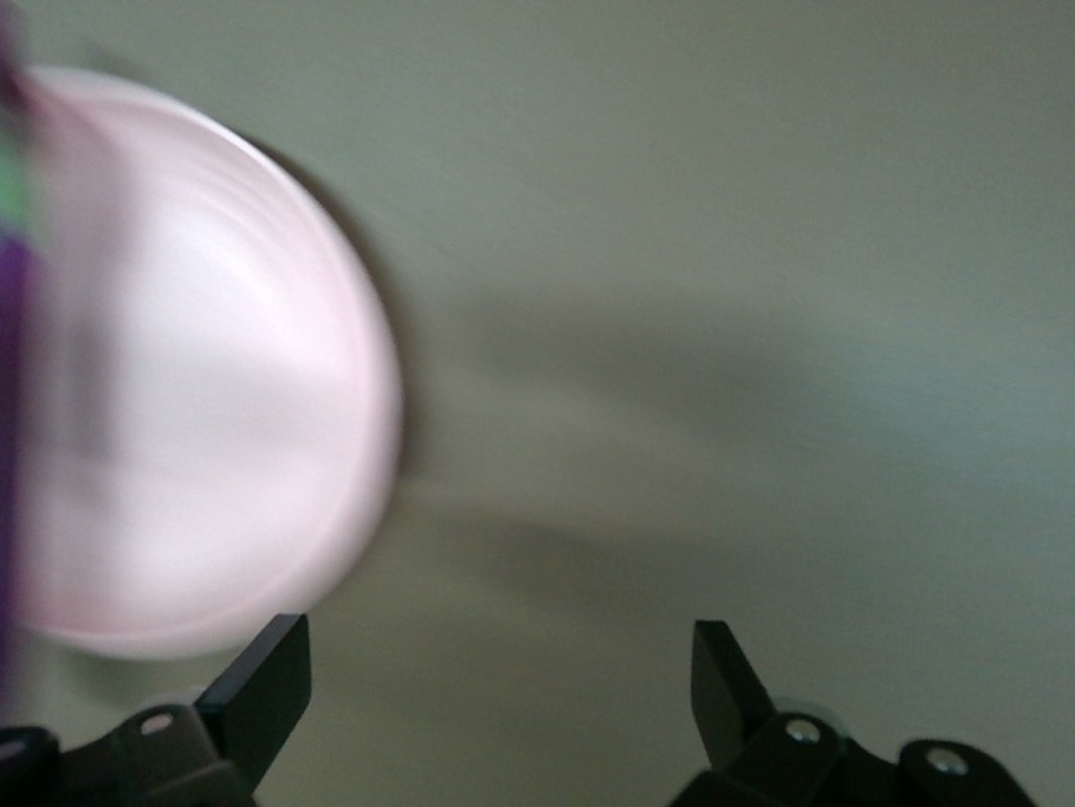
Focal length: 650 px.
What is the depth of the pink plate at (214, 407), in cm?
23.1
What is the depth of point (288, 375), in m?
0.236
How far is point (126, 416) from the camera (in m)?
0.240
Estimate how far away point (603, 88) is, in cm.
22.9
